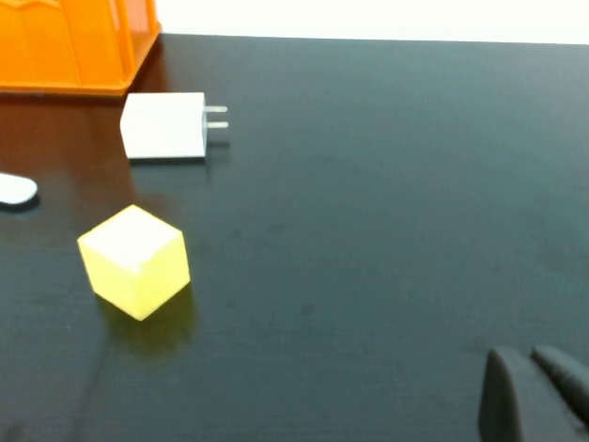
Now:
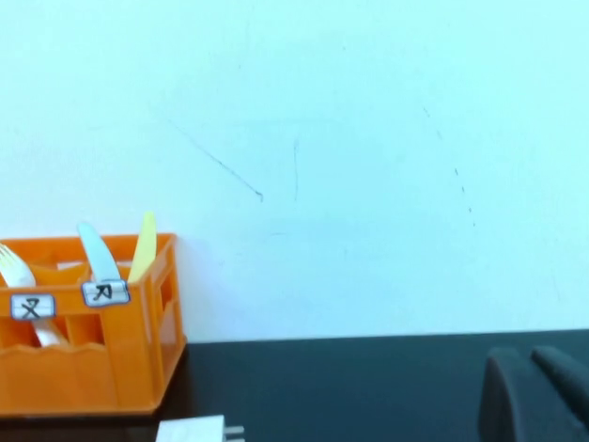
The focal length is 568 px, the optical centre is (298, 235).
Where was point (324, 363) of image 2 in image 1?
[322, 63]
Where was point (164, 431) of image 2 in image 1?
[134, 100]
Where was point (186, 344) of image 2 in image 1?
[160, 33]
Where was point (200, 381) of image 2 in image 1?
[177, 70]
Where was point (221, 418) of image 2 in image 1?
[200, 94]
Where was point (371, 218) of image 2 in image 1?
out of view
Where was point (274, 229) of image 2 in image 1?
out of view
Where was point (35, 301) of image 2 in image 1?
out of view
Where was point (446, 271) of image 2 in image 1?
out of view
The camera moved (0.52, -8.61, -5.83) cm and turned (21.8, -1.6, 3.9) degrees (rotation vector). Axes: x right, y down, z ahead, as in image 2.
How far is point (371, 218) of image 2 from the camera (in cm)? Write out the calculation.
Match in image 1: out of view, so can't triangulate
Estimated depth ≈ 59.6 cm
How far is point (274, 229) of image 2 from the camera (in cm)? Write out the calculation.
Match in image 1: out of view, so can't triangulate
Estimated depth ≈ 60.4 cm
